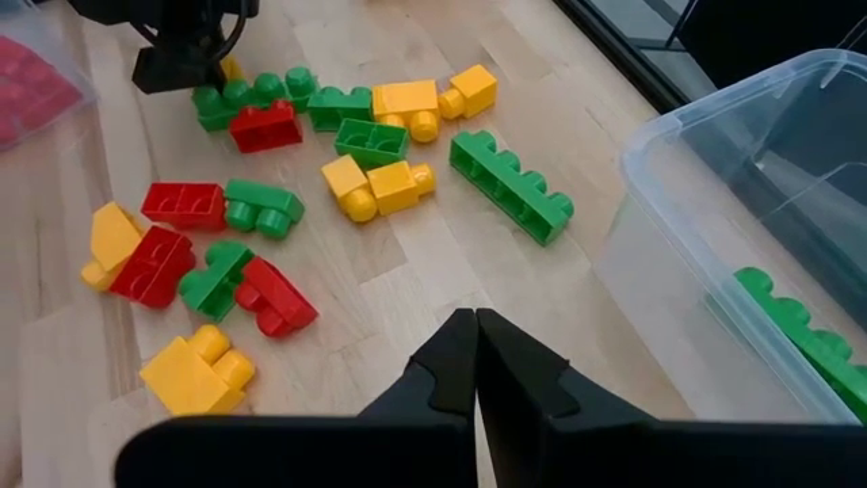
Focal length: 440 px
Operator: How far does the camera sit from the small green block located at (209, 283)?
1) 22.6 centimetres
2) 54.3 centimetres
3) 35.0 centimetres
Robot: 3) 35.0 centimetres
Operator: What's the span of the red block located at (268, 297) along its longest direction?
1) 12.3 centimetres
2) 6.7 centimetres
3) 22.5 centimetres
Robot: 2) 6.7 centimetres
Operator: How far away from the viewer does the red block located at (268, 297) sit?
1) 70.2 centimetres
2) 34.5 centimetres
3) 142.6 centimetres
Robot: 2) 34.5 centimetres
